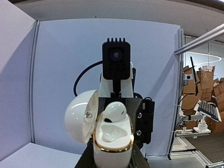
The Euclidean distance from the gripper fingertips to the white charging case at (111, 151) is 32 mm.
